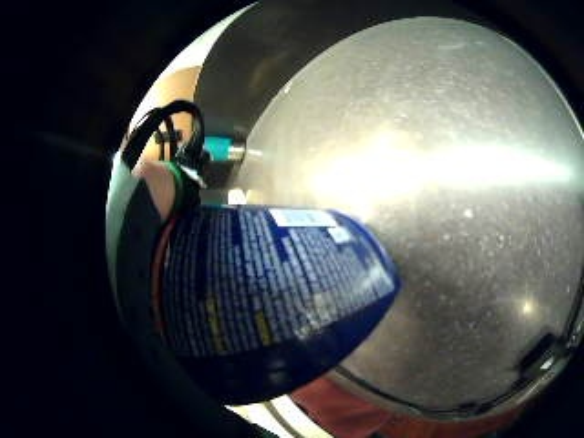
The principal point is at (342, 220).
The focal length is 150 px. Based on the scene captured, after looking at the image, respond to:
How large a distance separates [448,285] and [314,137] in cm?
20.6

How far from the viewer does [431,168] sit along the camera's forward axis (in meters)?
0.090

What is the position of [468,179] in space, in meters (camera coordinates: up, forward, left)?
(0.027, 0.074, -0.083)

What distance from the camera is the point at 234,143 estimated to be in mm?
316

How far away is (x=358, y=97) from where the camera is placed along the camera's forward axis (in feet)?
0.411

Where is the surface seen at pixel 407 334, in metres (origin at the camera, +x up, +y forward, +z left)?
(-0.101, 0.098, -0.058)

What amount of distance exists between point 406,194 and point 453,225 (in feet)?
0.136

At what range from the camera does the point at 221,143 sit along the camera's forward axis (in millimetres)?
287

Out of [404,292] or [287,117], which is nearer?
[404,292]

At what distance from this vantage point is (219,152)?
294 mm

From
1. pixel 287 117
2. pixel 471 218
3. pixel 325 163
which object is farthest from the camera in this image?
pixel 287 117

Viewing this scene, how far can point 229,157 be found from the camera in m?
0.325

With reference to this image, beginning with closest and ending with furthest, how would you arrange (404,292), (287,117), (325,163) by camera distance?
(404,292)
(325,163)
(287,117)

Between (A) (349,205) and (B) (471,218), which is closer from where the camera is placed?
(B) (471,218)

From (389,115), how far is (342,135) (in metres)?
0.055

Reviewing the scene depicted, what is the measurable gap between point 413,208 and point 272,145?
0.888 ft

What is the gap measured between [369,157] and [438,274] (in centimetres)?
10.9

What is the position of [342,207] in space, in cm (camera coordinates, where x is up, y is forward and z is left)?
(1.3, 14.3, 0.0)

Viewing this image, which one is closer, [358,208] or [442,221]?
[442,221]

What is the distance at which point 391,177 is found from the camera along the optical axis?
0.363ft

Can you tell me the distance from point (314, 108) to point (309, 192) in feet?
0.413

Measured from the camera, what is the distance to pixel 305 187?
17.8 cm

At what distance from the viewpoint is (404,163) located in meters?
0.103
